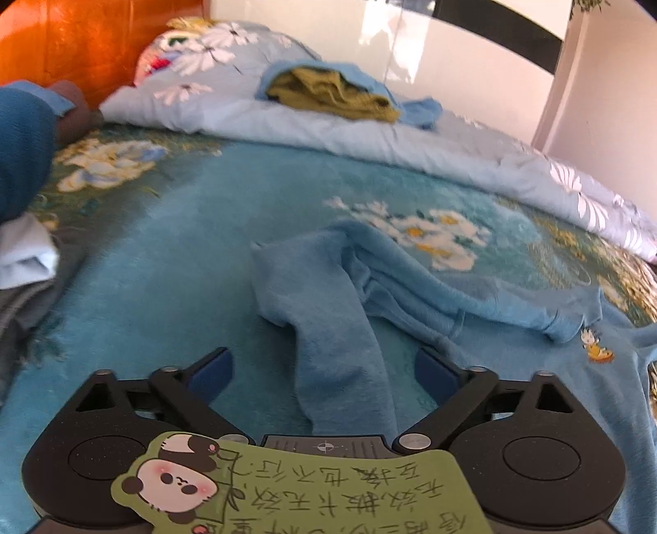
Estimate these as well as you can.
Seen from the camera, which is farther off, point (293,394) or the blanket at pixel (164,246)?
blanket at pixel (164,246)

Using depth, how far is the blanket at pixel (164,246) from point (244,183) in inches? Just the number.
6.1

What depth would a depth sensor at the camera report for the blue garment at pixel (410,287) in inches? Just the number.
8.8

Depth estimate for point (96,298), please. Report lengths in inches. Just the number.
7.4

